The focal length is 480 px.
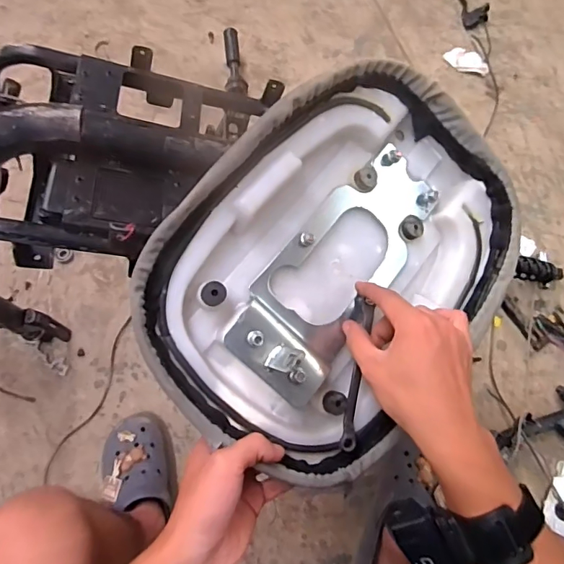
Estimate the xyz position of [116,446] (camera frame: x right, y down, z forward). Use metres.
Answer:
(-0.270, 0.268, 0.779)

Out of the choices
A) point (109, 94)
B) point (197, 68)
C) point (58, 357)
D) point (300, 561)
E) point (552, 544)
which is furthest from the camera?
point (197, 68)

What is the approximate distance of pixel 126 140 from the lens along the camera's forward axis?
1.399ft

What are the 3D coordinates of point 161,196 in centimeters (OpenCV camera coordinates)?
(-10.9, -7.7, 43.2)

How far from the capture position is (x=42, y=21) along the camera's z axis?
1240 millimetres

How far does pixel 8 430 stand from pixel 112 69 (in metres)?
0.67

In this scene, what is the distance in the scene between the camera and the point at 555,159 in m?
1.12

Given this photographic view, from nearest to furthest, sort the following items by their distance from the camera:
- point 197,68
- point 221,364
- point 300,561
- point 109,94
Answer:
point 221,364, point 109,94, point 300,561, point 197,68

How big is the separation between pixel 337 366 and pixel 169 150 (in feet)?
0.82

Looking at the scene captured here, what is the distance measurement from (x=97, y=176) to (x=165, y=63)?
950mm

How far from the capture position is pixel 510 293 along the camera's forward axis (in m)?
0.98

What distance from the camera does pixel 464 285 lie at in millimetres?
469

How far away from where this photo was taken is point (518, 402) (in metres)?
0.89

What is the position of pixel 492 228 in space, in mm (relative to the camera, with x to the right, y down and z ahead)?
(209, -53, 475)

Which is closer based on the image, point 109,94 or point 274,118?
point 274,118

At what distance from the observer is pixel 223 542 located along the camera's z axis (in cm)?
34.6

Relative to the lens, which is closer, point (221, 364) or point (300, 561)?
point (221, 364)

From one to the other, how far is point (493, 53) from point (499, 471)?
1.24 meters

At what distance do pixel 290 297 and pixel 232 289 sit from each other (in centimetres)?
5.2

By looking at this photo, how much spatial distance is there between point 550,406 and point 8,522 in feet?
2.91

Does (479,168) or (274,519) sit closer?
(479,168)

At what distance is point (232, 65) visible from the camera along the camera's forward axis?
3.754 ft

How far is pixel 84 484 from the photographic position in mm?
805
